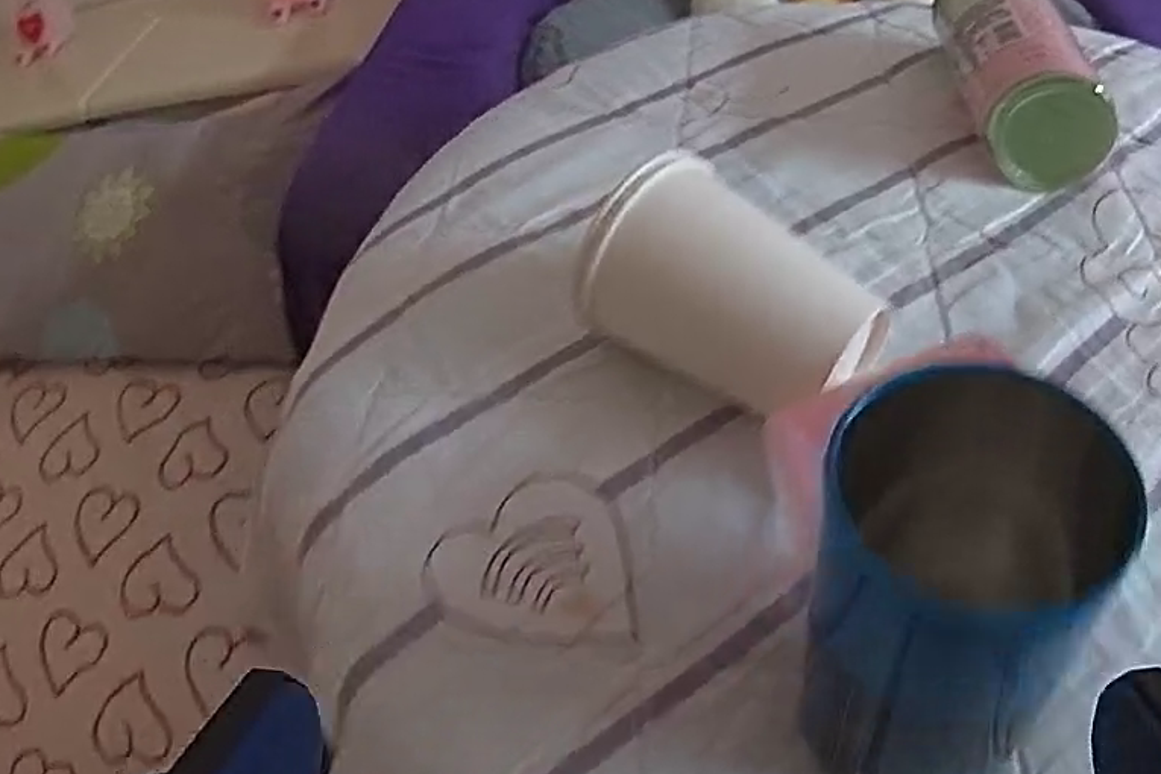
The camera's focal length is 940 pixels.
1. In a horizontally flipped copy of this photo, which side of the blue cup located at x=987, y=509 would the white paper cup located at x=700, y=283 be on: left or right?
right
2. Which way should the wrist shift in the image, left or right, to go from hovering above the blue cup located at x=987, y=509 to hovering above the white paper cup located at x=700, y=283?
left
